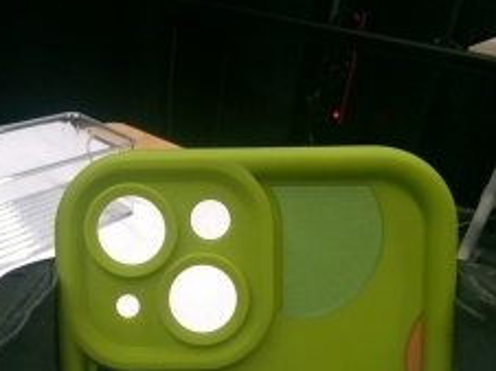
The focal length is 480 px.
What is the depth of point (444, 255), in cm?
8.4
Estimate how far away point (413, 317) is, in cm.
8.6
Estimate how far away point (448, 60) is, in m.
0.966
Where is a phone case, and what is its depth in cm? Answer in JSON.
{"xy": [257, 299], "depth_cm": 8.5}
